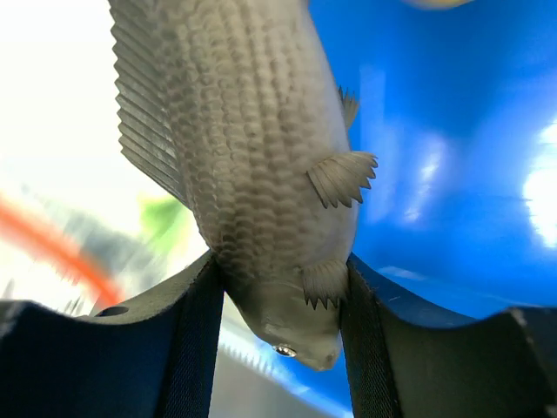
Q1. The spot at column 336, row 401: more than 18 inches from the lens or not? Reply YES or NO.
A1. NO.

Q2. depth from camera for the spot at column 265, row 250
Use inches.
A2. 4 inches.

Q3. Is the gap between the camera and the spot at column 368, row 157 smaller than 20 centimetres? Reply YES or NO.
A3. YES.

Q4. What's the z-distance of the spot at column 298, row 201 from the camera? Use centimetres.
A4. 10 centimetres.

